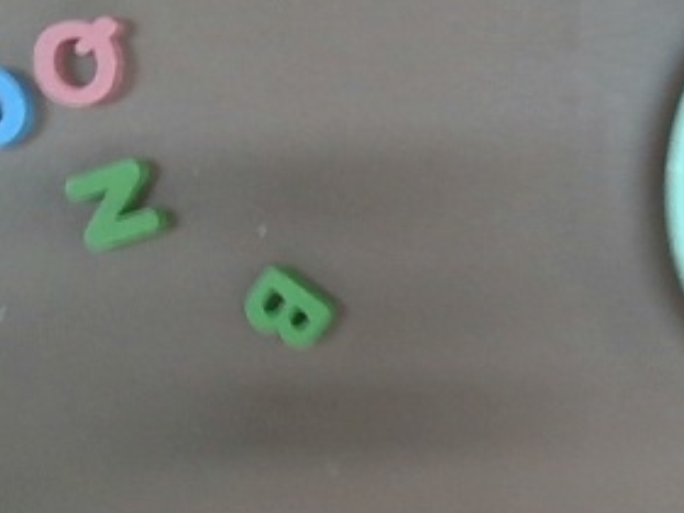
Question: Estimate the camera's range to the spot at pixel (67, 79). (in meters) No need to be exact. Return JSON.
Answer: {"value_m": 0.40}

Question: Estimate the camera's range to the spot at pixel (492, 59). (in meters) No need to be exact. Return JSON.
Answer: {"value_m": 0.36}

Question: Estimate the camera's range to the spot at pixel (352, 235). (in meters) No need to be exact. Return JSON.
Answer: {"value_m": 0.38}

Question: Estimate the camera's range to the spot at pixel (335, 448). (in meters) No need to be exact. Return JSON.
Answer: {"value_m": 0.39}

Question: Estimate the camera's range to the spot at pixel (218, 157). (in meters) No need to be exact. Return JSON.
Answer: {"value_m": 0.39}

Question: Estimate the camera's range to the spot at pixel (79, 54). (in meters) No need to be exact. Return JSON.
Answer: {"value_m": 0.39}

